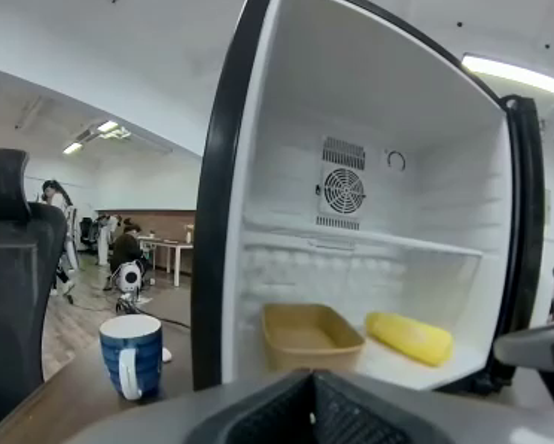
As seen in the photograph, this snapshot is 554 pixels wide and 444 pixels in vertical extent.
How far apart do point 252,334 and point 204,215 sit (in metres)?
0.246

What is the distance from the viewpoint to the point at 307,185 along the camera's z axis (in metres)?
0.387

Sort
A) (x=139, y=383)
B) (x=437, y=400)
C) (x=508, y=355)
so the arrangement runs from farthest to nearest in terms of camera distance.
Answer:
(x=139, y=383) > (x=508, y=355) > (x=437, y=400)

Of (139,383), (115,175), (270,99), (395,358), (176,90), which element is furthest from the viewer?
(115,175)

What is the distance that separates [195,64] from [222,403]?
12.735 feet

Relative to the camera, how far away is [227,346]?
0.482ft

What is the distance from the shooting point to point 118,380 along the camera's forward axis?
201mm

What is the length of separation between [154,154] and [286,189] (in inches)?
179.24

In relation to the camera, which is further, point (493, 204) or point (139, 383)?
point (493, 204)

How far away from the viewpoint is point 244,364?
0.234 m

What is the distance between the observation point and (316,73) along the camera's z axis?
11.40 inches

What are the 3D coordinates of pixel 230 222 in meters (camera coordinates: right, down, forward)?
(-0.032, 0.000, 0.153)

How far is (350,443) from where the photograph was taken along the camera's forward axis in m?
0.057

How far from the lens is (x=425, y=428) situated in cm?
3.9

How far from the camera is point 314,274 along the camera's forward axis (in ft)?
1.258

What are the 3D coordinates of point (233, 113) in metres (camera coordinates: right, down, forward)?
(-0.032, -0.077, 0.157)

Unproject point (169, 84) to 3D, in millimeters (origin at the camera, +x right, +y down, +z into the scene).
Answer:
(-1423, -1817, 2692)

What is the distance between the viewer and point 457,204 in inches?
12.80

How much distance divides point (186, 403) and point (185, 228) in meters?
4.160

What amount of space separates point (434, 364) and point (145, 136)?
11.139 feet

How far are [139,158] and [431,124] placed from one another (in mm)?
4856

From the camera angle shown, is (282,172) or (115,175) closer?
(282,172)
